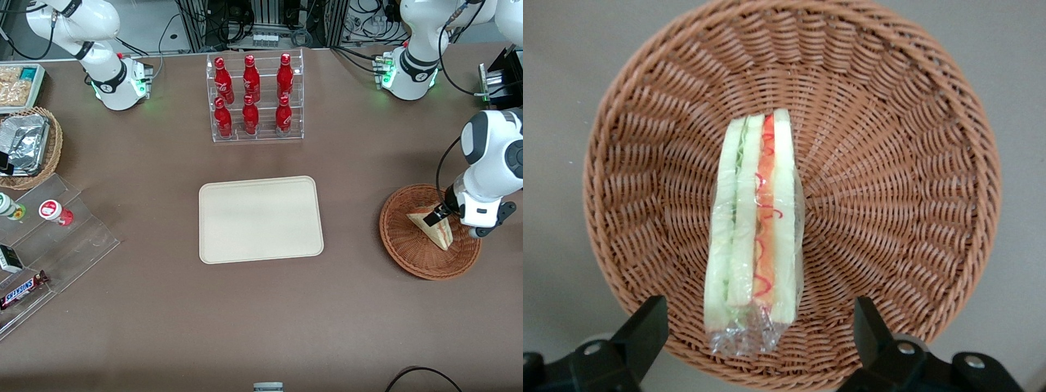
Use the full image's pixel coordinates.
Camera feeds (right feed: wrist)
1. How far into the scene is the point at <962, 102>, counting from the camera in millimeters? A rough figure will do.
202 mm
2. Depth ordering question: the sandwich located at <753, 237> in front of the point at <579, 41> relative to the camera?
yes
3. Compute the depth of the point at <940, 309> in camera coordinates. [millimeters] A rough figure will do.
228 mm
4. Tell me if the point at <716, 42> is nearer to the camera than 93 mm.
no
5. farther from camera: the point at <958, 333> or the point at <913, 127>?
the point at <958, 333>
